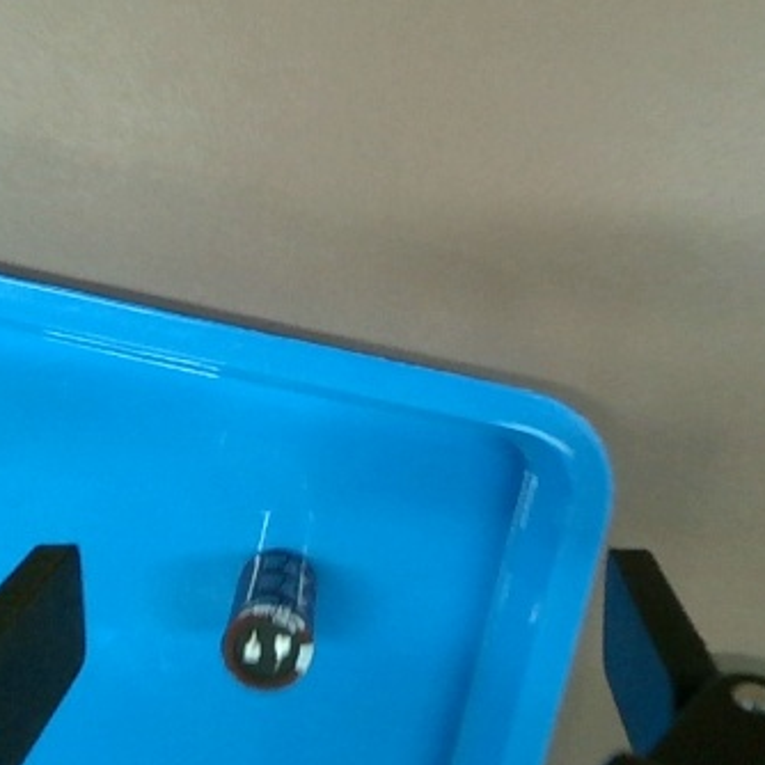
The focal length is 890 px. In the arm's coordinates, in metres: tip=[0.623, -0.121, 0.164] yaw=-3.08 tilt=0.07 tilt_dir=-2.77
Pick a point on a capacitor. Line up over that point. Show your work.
Capacitor: at (271, 617)
Spot straight below the gripper: (341, 401)
Gap right in the image: about -0.024 m
Gap up in the image: about -0.060 m
Image right, in the arm's axes = (cos(yaw), sin(yaw)) = (cos(-3.08), sin(-3.08)) = (-0.998, -0.062)
Image up, in the arm's axes = (-sin(yaw), cos(yaw)) = (0.062, -0.998)
Move = gap right * image right + gap up * image up = -0.024 * (-0.998, -0.062) + (-0.060) * (0.062, -0.998) = (0.020, 0.061) m
Target = tip + move = (0.623, -0.121) + (0.020, 0.061) = (0.643, -0.060) m
Distance to move = sqrt(0.020^2 + 0.061^2) = 0.064 m
Already lined up (within 0.02 m)? 0.064 >= 0.02, so no
